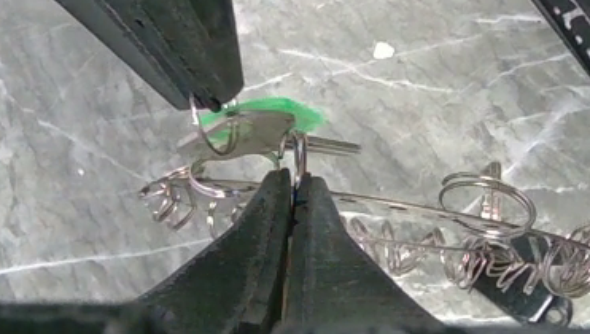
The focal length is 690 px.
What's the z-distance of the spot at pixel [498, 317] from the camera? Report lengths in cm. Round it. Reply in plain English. The camera is separated from the spot at pixel [498, 317] by 30 centimetres.
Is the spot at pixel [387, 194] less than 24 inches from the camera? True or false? True
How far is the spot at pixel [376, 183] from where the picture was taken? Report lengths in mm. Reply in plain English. The spot at pixel [376, 183] sits 330 millimetres from the camera.
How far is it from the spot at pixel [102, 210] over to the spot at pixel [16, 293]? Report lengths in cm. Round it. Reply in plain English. The vector from the spot at pixel [102, 210] to the spot at pixel [16, 293] has a length of 7 centimetres.
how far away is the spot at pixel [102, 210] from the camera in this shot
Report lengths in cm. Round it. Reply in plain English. The distance between the lens and the spot at pixel [102, 210] is 38 centimetres.
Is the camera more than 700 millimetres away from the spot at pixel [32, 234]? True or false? False
